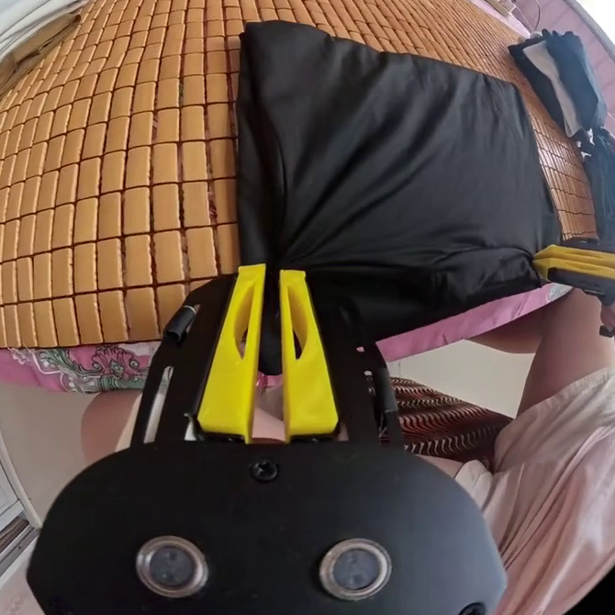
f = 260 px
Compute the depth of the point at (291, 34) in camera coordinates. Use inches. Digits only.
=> 6.6
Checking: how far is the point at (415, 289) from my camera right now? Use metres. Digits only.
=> 0.223
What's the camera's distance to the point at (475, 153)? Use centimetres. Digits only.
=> 24.0
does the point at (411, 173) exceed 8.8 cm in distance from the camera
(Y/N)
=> Y
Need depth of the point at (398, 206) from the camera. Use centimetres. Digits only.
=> 21.7
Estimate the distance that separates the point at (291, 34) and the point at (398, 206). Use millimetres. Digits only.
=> 214
